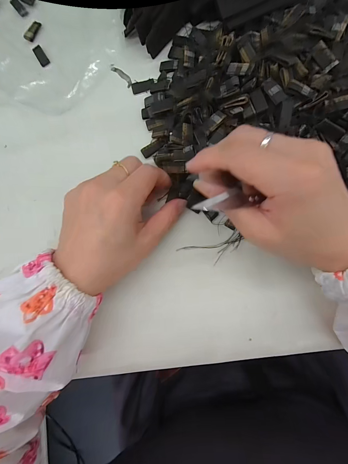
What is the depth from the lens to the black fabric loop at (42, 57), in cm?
24.8
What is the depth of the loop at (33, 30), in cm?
25.0
